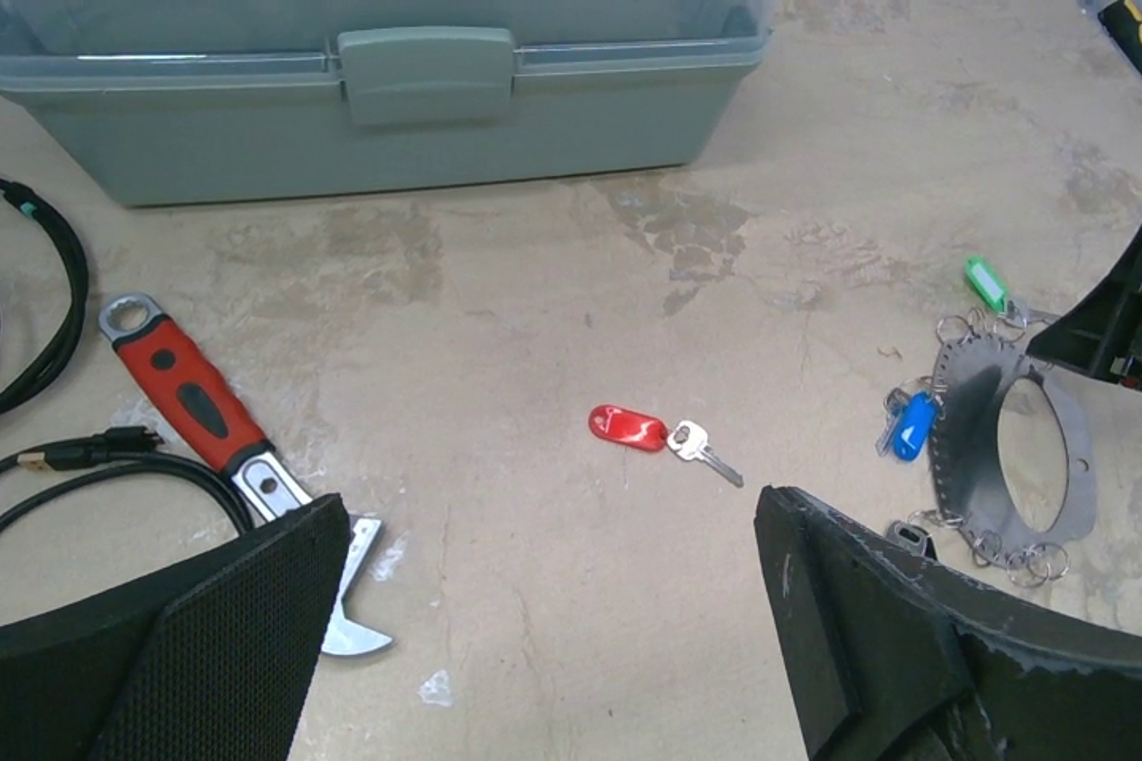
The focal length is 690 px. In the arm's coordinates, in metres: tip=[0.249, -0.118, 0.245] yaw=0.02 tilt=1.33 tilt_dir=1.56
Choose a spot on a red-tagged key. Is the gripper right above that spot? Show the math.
Red-tagged key: at (624, 427)
Going straight down, the gripper lands at: (516, 643)
Offset right in the picture ≈ 0.058 m
Offset up in the picture ≈ 0.126 m
Picture right, in the arm's axes = (cos(yaw), sin(yaw)) = (cos(0.02), sin(0.02)) = (1.000, 0.020)
Picture up, in the arm's axes = (-sin(yaw), cos(yaw)) = (-0.020, 1.000)
Move = offset right · picture right + offset up · picture up = 0.058 · (1.000, 0.020) + 0.126 · (-0.020, 1.000) = (0.055, 0.127) m
Target = tip + move = (0.249, -0.118) + (0.055, 0.127) = (0.304, 0.009) m
Length of the move = √(0.055² + 0.127²) = 0.138 m
Lined up (within 0.02 m)? 0.138 ≥ 0.02, so no
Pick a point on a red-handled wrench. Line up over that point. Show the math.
Red-handled wrench: at (189, 392)
Going straight down, the gripper lands at: (516, 643)
Offset right in the picture ≈ -0.188 m
Offset up in the picture ≈ 0.123 m
Picture right, in the arm's axes = (cos(yaw), sin(yaw)) = (cos(0.02), sin(0.02)) = (1.000, 0.020)
Picture up, in the arm's axes = (-sin(yaw), cos(yaw)) = (-0.020, 1.000)
Move = offset right · picture right + offset up · picture up = -0.188 · (1.000, 0.020) + 0.123 · (-0.020, 1.000) = (-0.190, 0.119) m
Target = tip + move = (0.249, -0.118) + (-0.190, 0.119) = (0.059, 0.001) m
Length of the move = √((-0.190)² + 0.119²) = 0.224 m
Lined up before moving (within 0.02 m)? 0.224 ≥ 0.02, so no
